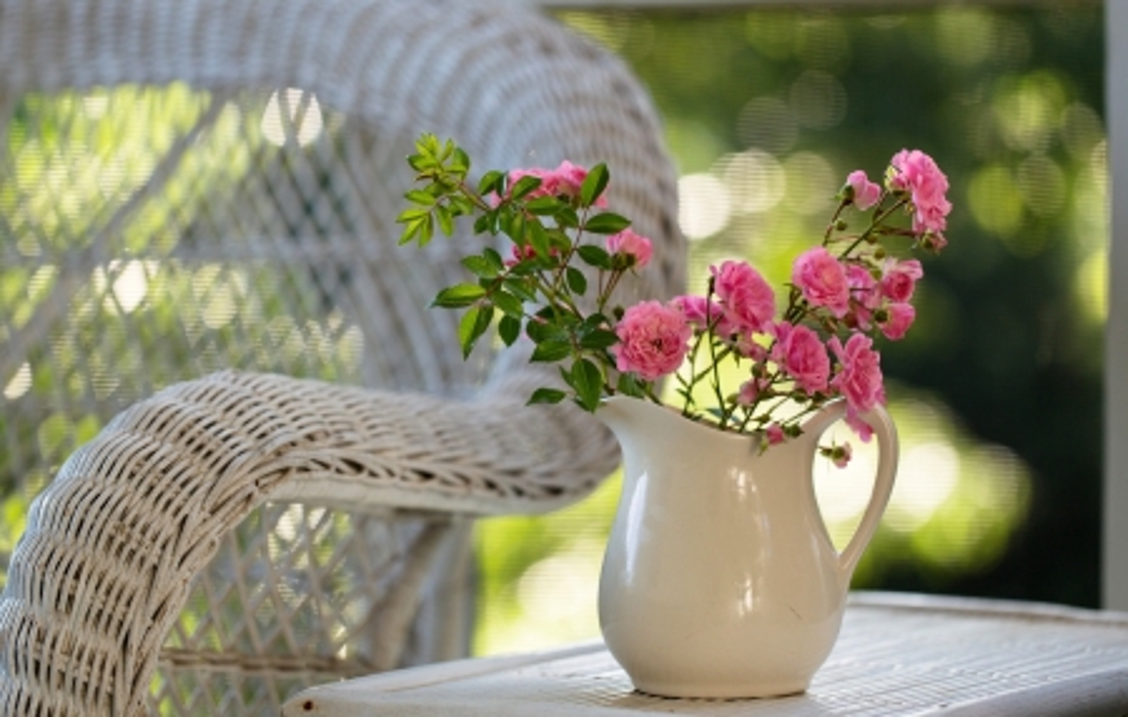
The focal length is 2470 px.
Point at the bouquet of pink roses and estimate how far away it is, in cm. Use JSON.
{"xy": [685, 327], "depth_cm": 136.7}
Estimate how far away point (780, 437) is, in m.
1.407
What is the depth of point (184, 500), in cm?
141.9
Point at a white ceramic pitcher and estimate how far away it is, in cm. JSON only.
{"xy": [725, 555], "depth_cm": 140.3}
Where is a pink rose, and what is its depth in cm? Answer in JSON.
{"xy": [858, 379], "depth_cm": 136.5}
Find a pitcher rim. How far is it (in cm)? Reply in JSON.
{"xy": [703, 419], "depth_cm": 142.5}
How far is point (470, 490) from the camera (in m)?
1.641
